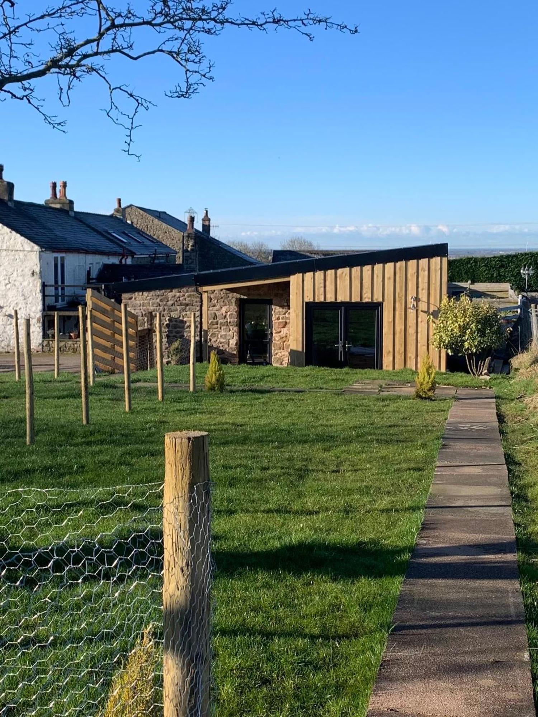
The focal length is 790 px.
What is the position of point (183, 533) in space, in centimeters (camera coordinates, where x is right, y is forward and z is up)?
(-35, 324, -72)

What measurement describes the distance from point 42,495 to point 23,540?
5.18 feet

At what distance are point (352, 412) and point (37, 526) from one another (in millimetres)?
8029

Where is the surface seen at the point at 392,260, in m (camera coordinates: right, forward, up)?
(3.38, 21.58, 2.69)

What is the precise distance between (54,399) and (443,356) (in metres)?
10.7

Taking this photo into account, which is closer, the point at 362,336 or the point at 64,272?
the point at 362,336

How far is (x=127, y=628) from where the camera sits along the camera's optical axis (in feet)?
16.1

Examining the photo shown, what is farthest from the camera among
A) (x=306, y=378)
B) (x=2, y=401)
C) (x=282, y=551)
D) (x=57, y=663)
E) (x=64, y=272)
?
(x=64, y=272)

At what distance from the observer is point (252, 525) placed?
6957 millimetres

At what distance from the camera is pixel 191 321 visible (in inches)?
687

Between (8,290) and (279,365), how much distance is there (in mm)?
15089

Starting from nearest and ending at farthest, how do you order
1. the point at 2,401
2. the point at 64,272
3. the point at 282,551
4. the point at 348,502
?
the point at 282,551, the point at 348,502, the point at 2,401, the point at 64,272

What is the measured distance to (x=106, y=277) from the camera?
37.7 metres

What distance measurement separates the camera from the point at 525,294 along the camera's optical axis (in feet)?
114

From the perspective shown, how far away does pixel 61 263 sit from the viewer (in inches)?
1371

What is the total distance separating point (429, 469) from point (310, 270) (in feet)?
43.9

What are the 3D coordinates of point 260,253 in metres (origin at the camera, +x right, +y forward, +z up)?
(-0.87, 78.31, 10.42)

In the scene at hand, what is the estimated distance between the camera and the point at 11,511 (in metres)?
7.26

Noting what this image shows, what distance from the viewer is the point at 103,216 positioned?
45.3 metres

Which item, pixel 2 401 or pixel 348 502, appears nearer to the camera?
pixel 348 502

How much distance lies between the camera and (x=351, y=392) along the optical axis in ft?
56.3

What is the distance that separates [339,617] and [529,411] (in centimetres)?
942
